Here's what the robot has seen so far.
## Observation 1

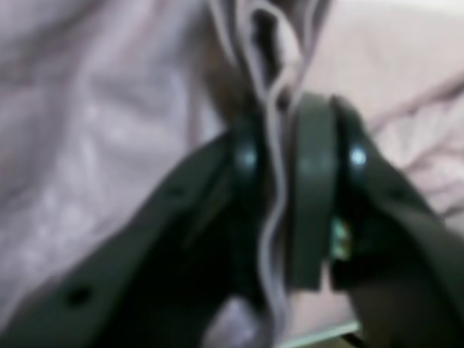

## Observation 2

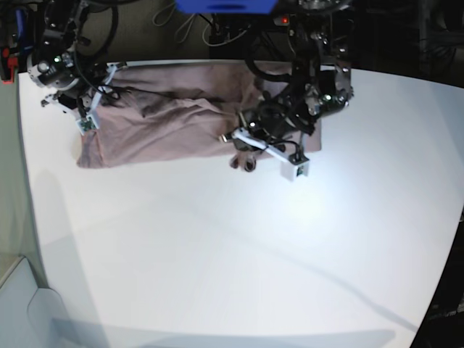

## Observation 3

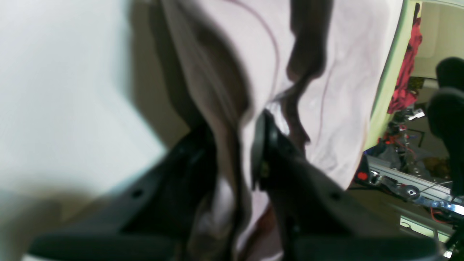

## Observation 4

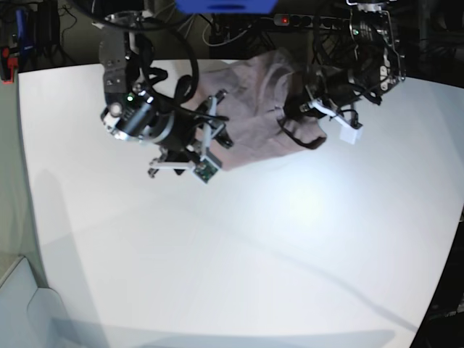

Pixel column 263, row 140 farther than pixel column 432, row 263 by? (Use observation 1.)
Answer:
The gap is 1.3 in.
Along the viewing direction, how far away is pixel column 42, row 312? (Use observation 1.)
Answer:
I'd say 2.6 in.
